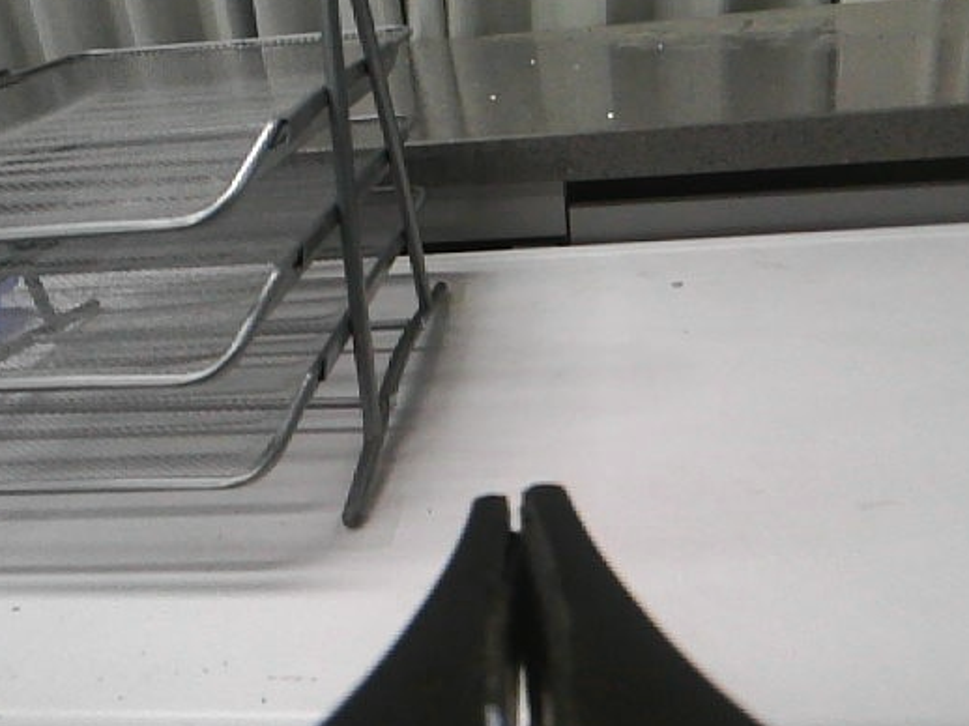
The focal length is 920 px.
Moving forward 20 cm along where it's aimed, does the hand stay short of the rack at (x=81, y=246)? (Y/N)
Y
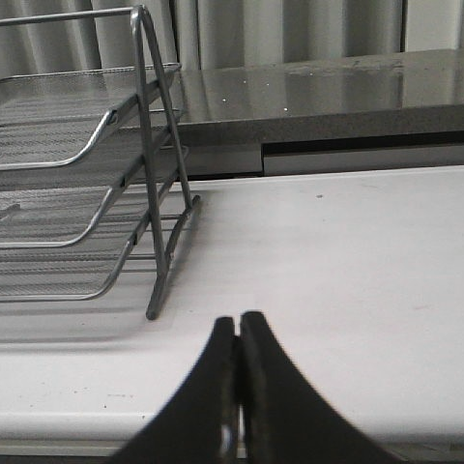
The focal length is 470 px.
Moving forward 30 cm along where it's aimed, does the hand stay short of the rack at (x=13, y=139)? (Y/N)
Y
